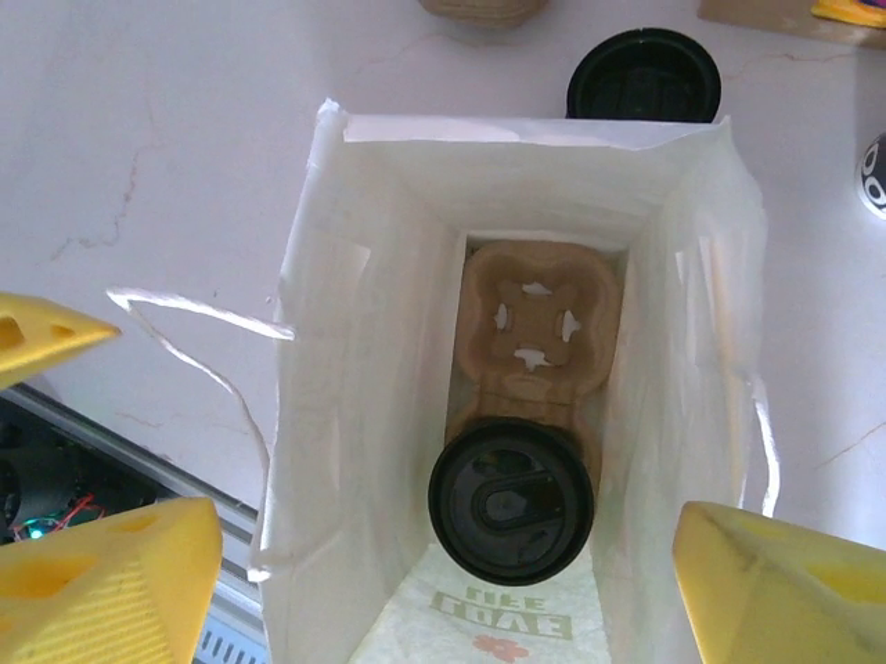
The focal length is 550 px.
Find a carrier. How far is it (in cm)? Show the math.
Position in the image: (539, 318)
Opposite edges: (454, 348), (611, 368)
Size in the image = √((611 − 454)² + (368 − 348)²) = 158 px
Actual size ≈ 10.4 cm
Depth = focal length × actual size ÷ size in the image = 550 × 10.4 ÷ 158 = 36.2 cm
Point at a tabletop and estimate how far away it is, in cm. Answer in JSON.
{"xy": [168, 154], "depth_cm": 46.5}
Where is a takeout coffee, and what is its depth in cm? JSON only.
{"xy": [511, 500], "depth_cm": 28.5}
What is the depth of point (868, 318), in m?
0.362
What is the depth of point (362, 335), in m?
0.224
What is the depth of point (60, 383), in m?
0.485
